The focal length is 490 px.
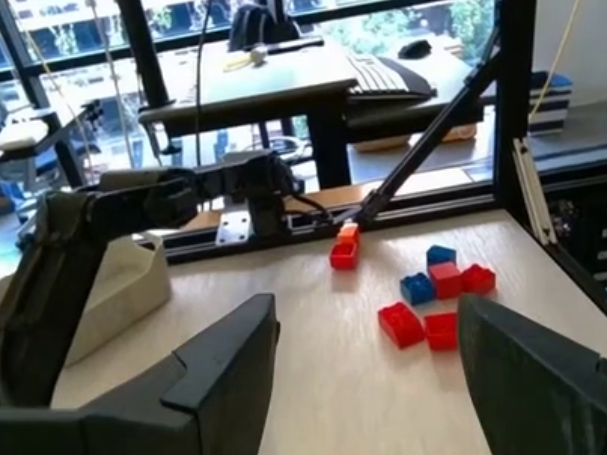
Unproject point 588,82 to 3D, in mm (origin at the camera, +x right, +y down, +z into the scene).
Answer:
(1911, -975, 3239)

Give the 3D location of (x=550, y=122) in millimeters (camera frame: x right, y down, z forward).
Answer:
(1566, -663, 3065)

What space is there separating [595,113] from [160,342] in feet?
11.492

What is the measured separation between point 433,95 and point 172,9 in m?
2.622

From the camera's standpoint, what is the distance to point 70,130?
2146mm

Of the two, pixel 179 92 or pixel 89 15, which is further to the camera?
pixel 89 15

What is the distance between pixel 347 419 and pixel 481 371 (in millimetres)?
380

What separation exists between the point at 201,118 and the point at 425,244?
565mm

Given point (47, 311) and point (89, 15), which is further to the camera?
point (89, 15)

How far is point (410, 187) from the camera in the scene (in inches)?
31.62

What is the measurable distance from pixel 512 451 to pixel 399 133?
0.994m

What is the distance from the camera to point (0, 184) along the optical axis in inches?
134.37

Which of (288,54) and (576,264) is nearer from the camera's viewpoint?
(576,264)

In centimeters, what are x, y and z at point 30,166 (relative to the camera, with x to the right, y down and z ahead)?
(-154.9, -34.6, 278.8)

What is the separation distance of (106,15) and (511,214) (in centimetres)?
320.7

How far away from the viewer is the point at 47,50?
10.555 feet

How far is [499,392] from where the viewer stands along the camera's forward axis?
0.086 m

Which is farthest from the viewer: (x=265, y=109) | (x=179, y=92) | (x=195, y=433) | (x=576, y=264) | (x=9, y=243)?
(x=9, y=243)

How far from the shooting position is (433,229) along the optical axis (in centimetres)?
70.8

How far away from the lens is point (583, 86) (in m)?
3.253

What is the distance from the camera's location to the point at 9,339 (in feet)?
1.027

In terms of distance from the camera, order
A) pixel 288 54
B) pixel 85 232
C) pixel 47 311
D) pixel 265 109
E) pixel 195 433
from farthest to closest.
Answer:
1. pixel 288 54
2. pixel 265 109
3. pixel 85 232
4. pixel 47 311
5. pixel 195 433

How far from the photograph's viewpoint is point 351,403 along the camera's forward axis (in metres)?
0.459
